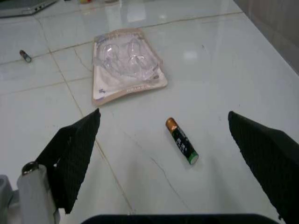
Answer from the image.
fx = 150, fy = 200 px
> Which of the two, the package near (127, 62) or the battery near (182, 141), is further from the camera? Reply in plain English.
The package lies farther out.
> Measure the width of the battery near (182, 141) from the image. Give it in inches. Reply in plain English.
Roughly 0.4 inches.
